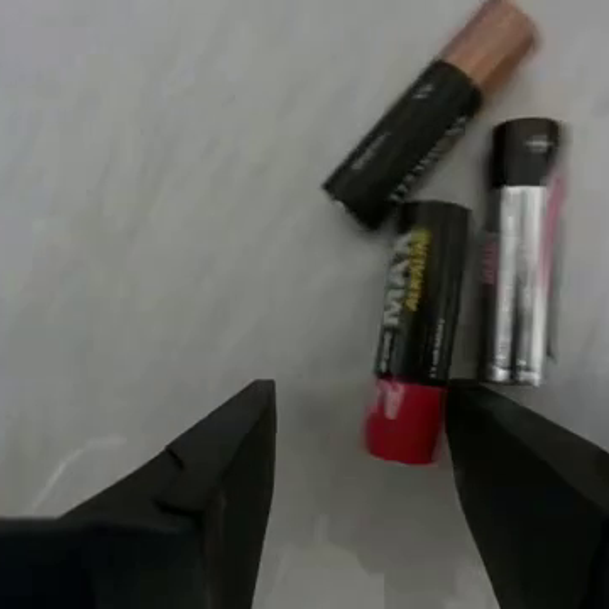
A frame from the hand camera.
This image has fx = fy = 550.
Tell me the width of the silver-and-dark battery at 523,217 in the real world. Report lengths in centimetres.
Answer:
About 1.3 centimetres, judging by the image.
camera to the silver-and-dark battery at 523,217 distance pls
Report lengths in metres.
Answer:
Roughly 0.098 metres.
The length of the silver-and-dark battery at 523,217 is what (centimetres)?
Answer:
That's around 4.8 centimetres.
